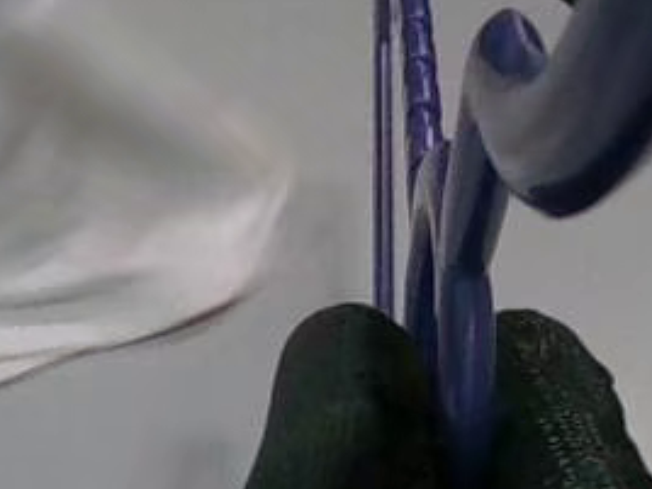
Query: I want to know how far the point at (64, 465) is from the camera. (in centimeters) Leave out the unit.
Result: 25.8
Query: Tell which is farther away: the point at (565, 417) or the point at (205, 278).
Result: point at (205, 278)
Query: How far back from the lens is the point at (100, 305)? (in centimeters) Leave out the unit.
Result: 31.1
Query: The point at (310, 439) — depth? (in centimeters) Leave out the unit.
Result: 6.7
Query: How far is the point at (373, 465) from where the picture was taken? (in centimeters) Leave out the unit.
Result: 6.4
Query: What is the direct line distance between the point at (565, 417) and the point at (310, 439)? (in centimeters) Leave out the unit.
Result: 1.8
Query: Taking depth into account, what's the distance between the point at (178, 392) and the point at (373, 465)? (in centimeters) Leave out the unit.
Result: 22.8
